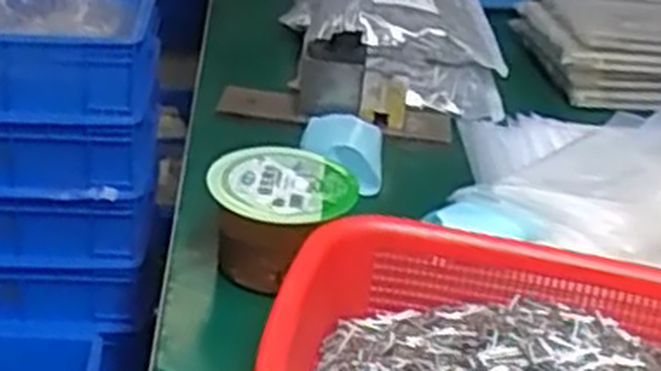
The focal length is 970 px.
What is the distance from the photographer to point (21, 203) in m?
1.184

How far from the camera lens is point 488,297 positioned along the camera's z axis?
60.7 cm

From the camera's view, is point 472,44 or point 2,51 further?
point 2,51

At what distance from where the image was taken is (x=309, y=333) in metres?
0.613

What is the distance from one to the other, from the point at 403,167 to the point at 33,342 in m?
0.637

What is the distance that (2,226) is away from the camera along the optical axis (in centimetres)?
119.9

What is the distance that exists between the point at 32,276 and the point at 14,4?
0.358 m

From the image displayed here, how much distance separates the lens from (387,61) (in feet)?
3.064

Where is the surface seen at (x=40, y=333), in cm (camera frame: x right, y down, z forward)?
(-38.0, 19.5, 126.5)

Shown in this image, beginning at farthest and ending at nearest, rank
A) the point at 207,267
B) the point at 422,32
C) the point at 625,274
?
the point at 422,32
the point at 207,267
the point at 625,274

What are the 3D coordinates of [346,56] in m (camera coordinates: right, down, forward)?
(0.014, -0.114, 0.860)

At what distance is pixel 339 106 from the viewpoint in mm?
867

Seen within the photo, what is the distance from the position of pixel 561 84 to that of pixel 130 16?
0.587 metres

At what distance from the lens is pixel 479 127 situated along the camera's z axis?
3.038ft

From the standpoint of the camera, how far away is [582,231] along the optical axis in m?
0.716

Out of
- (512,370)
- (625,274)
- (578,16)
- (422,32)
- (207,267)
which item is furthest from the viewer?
(578,16)

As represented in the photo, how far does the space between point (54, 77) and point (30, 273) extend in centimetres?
27.0

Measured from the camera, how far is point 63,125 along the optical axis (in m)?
1.142

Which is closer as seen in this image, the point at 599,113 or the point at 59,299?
the point at 599,113

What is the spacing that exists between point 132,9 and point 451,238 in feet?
2.668

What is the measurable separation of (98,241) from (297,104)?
17.94 inches

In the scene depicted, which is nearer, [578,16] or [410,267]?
[410,267]

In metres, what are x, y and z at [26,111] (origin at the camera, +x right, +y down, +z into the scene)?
(-0.358, -0.087, 1.132)
